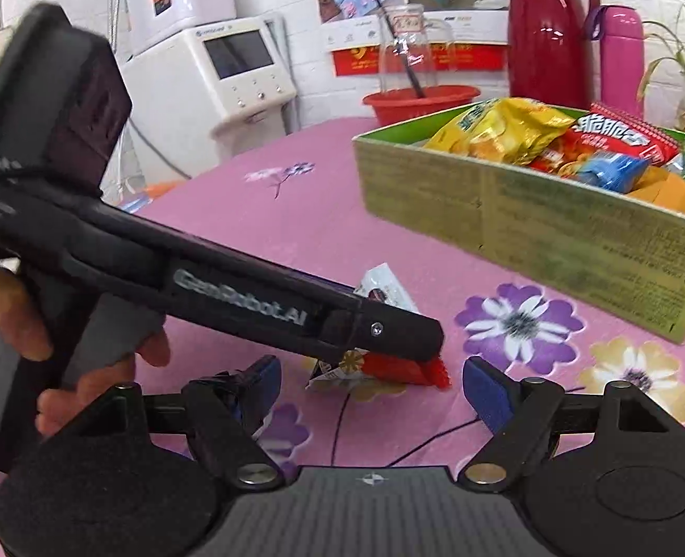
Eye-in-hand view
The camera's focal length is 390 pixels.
[request] Say the depth of point (214,347). Round it. Reply in plain English.
[reply] Close to 23 cm.
[request] Give me the range from the camera to point (390,264). Round it. Reply in plain English.
[reply] 27 cm.
[request] Say whether point (438,22) sits closer to the lens than point (497,348) does. Yes or no?
[reply] no
